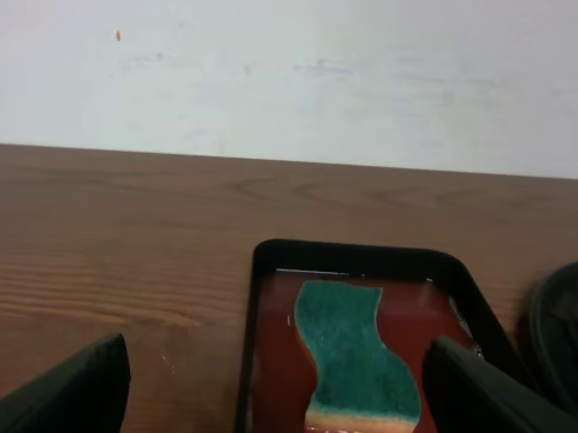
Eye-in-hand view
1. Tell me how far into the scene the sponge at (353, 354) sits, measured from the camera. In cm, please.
27 centimeters
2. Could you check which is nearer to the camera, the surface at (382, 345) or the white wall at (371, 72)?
The surface at (382, 345)
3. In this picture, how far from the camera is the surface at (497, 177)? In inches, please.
25 inches
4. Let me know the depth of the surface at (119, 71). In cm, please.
55 centimeters
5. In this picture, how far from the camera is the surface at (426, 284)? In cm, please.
37 centimeters
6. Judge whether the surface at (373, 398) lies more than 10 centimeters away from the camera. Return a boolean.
True
